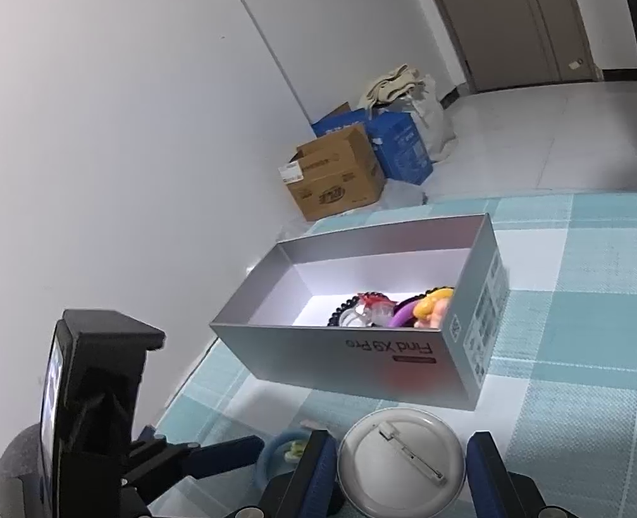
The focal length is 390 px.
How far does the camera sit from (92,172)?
88.8cm

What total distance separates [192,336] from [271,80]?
889 mm

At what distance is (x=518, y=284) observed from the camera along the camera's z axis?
23.6 centimetres

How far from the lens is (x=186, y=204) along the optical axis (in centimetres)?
108.9

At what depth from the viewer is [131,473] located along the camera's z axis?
163 mm

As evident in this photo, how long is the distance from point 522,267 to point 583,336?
8.2 cm

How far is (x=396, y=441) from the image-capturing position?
0.110 metres

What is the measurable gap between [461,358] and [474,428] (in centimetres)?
4.0

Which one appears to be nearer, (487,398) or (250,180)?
(487,398)

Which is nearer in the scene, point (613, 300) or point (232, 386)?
point (613, 300)

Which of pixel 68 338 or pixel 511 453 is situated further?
pixel 511 453

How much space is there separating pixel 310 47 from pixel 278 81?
0.252 meters

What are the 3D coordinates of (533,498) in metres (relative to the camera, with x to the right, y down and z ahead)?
(0.047, 0.053, 0.065)

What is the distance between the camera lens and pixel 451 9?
198.9 cm

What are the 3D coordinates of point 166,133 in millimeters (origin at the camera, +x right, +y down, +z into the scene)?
(-450, -374, 1036)

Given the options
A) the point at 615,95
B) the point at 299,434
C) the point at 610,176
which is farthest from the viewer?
the point at 615,95

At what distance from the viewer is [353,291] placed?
318 mm

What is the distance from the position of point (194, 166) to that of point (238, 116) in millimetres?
232

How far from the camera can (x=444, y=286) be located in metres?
0.260

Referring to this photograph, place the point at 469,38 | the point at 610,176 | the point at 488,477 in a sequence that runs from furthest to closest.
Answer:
the point at 469,38
the point at 610,176
the point at 488,477

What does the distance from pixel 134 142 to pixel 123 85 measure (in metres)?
0.177

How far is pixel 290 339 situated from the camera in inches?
8.73

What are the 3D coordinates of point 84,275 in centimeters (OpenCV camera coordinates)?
(-60.6, 0.7, 87.7)
